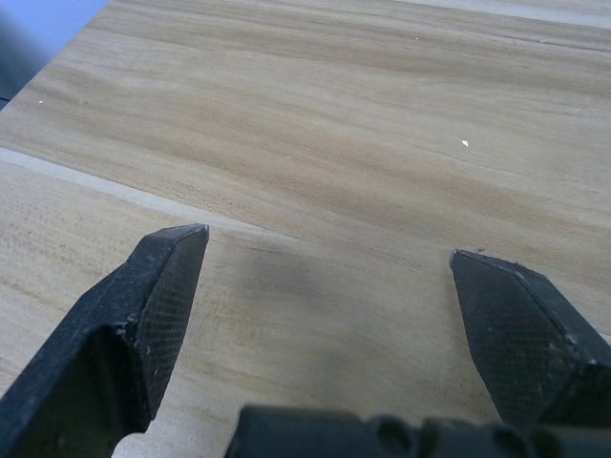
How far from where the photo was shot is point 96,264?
127mm

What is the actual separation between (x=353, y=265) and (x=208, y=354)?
1.98 inches

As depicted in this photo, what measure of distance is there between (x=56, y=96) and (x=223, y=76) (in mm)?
80

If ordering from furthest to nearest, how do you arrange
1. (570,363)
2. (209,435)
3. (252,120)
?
1. (252,120)
2. (209,435)
3. (570,363)

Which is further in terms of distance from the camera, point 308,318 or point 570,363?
point 308,318

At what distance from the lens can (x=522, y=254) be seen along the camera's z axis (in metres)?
0.113

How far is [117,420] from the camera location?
65mm

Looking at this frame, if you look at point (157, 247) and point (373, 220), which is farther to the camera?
point (373, 220)

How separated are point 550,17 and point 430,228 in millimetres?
127

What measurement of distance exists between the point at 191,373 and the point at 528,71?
0.550ft

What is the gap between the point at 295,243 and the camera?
123mm

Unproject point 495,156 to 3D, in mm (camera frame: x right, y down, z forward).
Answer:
(67, -25, 133)

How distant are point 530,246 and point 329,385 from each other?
0.073 meters

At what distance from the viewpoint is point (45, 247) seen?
132mm

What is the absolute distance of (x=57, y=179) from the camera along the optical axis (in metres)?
0.148

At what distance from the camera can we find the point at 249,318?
11.2 cm

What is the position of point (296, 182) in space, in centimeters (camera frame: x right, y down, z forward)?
(-0.3, -1.7, 13.6)

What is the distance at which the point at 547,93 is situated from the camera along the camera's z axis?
0.475ft

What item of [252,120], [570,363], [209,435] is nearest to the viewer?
[570,363]

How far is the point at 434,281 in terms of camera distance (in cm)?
11.1

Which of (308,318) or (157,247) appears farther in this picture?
(308,318)

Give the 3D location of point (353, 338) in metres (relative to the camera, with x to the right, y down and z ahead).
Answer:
(0.014, 0.031, 0.106)

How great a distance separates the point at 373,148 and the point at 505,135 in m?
0.048
